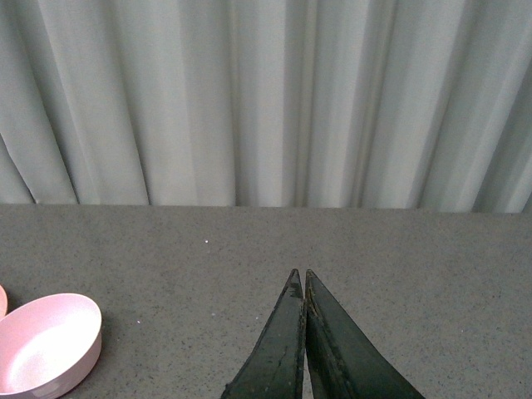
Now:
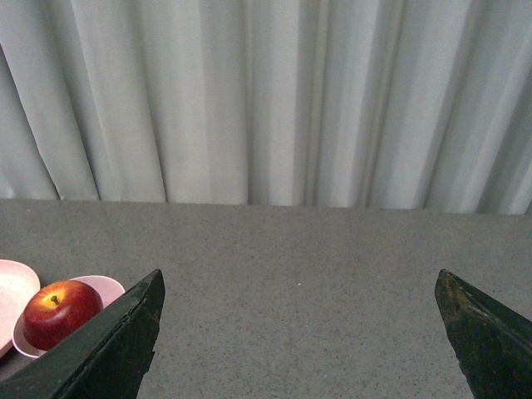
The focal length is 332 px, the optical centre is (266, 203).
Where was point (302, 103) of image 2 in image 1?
[290, 99]
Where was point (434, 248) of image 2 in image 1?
[430, 250]
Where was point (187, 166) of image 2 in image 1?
[170, 167]
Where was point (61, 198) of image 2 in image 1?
[36, 202]
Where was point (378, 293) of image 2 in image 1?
[373, 302]
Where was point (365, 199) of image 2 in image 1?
[357, 198]
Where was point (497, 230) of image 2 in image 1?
[494, 230]
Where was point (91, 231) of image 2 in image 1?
[68, 238]
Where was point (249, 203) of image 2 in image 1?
[237, 204]
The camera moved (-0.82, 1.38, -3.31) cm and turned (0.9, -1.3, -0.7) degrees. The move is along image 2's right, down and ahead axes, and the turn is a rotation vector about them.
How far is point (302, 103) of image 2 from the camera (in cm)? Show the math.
Same point in image 1: (290, 99)
Lens distortion: small
Without the rotation = (290, 99) rotated by (-0.9, 1.3, 0.7) degrees = (299, 105)
Shift in x = 299 - 302 = -3 px, too small to triangulate
Depth by eye ≈ 60.0 cm
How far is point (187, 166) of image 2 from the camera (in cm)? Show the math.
Same point in image 1: (170, 167)
Lens distortion: small
Without the rotation = (170, 167) rotated by (-0.9, 1.3, 0.7) degrees = (179, 171)
Shift in x = 179 - 187 = -8 px, too small to triangulate
Depth by eye ≈ 66.4 cm
